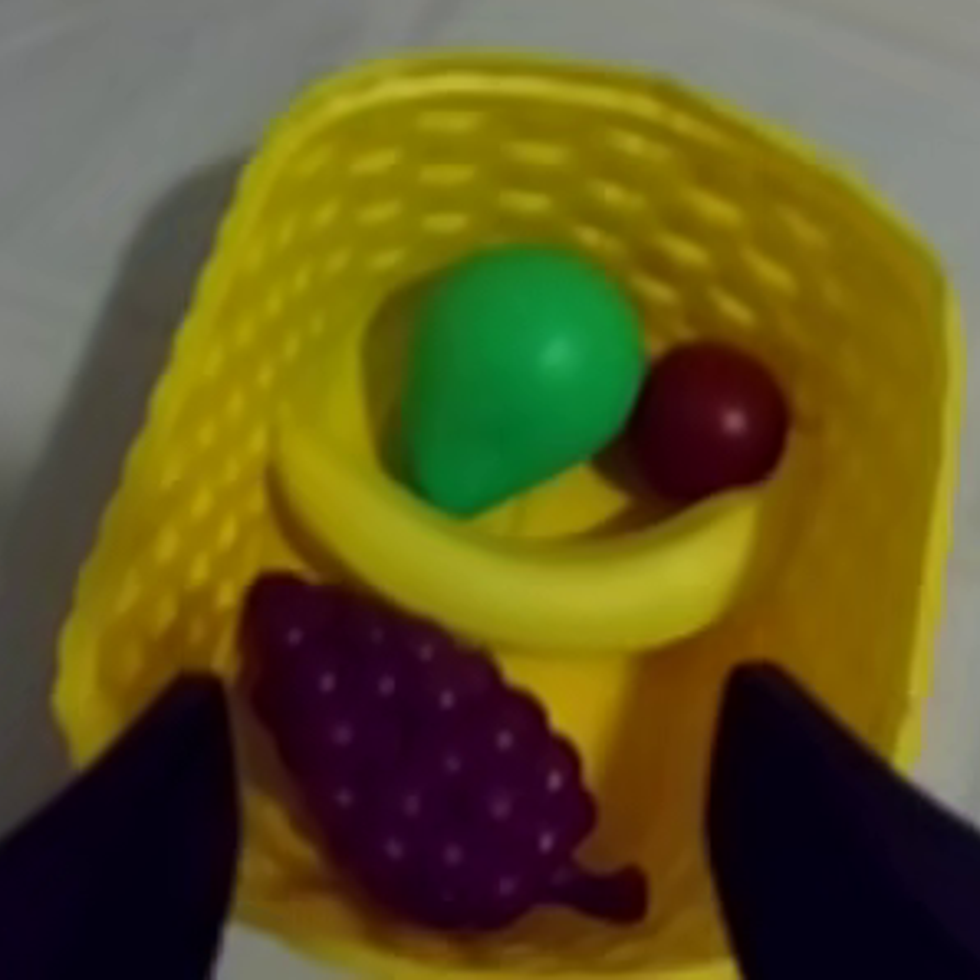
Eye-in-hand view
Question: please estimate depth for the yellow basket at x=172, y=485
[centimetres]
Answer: 29.8 cm

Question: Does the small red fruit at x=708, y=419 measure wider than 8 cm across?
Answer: No

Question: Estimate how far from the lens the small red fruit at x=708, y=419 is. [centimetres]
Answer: 38.0 cm

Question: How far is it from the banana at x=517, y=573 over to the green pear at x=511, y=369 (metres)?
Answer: 0.059 m

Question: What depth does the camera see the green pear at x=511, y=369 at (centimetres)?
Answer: 36.6 cm

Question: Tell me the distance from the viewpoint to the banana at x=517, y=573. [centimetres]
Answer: 36.5 cm

